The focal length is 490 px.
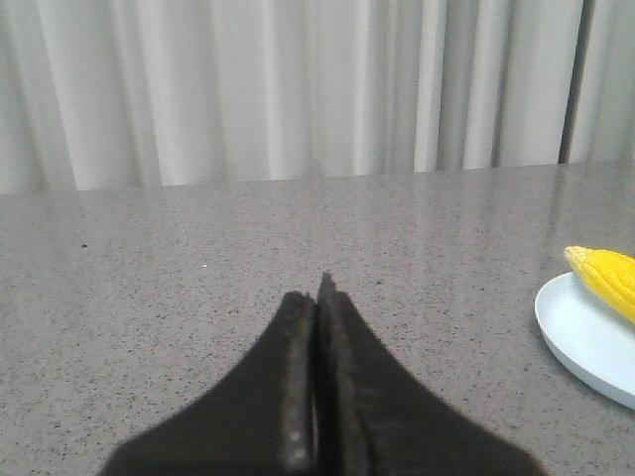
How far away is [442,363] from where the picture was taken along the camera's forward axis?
1.223ft

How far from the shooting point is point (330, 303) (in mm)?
110

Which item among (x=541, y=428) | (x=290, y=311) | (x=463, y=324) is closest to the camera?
(x=290, y=311)

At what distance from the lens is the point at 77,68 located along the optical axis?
70.8cm

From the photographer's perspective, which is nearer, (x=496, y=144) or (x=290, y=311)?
(x=290, y=311)

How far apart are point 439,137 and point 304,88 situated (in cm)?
23.6

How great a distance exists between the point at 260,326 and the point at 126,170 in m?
0.484

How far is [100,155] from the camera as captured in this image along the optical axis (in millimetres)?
767

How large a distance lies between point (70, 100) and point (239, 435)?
771 mm

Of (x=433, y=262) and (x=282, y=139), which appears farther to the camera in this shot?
(x=282, y=139)

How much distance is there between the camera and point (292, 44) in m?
0.727

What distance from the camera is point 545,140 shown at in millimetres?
810

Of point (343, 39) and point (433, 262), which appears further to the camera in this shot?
point (343, 39)

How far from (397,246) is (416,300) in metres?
0.114

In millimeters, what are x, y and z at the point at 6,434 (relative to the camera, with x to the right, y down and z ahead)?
(-208, 146, 325)

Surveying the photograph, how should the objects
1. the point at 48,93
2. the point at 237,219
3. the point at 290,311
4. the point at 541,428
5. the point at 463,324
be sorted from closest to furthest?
the point at 290,311
the point at 541,428
the point at 463,324
the point at 237,219
the point at 48,93

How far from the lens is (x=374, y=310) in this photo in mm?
439

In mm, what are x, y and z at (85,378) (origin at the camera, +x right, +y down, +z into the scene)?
(-177, 123, 373)

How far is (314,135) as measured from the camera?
2.634ft

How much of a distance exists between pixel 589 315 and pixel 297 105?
1.673 feet

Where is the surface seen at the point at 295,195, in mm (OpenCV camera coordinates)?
(-34, -30, 723)

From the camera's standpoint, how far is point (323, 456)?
91 mm

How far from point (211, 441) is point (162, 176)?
771 mm
